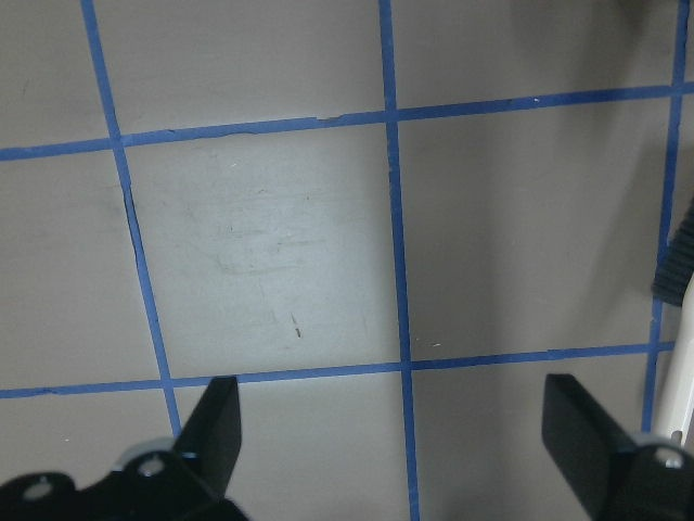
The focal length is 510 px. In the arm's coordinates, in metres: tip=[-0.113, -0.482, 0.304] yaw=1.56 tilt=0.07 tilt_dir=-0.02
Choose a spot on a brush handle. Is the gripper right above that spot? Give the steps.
Brush handle: pixel (673, 413)
Where the gripper would land: (376, 210)
Error right in the image ≈ 0.281 m
Error up in the image ≈ -0.196 m
Image right, in the arm's axes = (cos(yaw), sin(yaw)) = (cos(1.56), sin(1.56)) = (0.011, 1.000)
Image up, in the arm's axes = (-sin(yaw), cos(yaw)) = (-1.000, 0.011)
Move = error right · image right + error up · image up = 0.281 · (0.011, 1.000) + (-0.196) · (-1.000, 0.011) = (0.199, 0.279) m
New position = tip + move = (-0.113, -0.482) + (0.199, 0.279) = (0.086, -0.203) m
Distance to move = √(0.199² + 0.279²) = 0.343 m
Lined up (within 0.02 m)? 0.343 ≥ 0.02, so no
